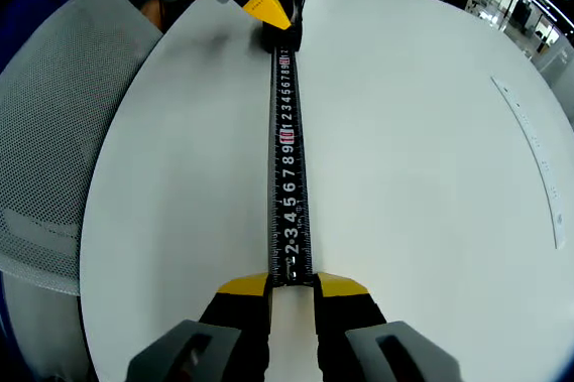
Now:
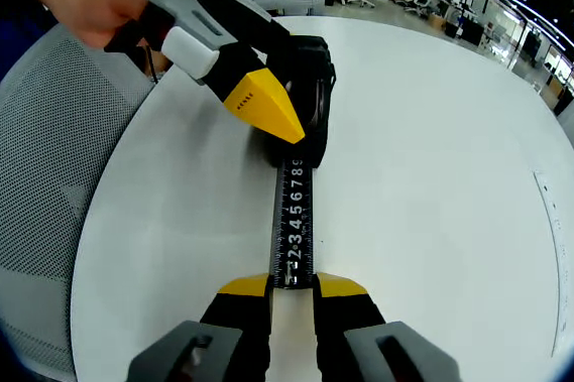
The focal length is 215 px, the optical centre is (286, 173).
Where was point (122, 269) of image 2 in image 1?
[151, 136]
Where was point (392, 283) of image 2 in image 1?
[363, 109]
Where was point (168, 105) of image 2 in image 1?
[183, 40]
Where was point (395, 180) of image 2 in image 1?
[356, 58]
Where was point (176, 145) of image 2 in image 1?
[194, 57]
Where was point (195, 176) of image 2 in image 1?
[213, 68]
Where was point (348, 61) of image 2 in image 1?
[320, 3]
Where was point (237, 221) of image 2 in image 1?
[246, 82]
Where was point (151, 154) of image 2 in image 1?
[175, 66]
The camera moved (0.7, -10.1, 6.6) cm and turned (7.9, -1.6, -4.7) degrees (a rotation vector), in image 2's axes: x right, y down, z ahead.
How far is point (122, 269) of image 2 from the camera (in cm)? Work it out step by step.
Match in image 1: (151, 136)
Lens distortion: too large to triangulate
Estimated depth ≈ 12.5 cm
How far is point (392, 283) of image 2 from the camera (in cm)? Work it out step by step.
Match in image 1: (363, 109)
Lens distortion: too large to triangulate
Estimated depth ≈ 11.8 cm
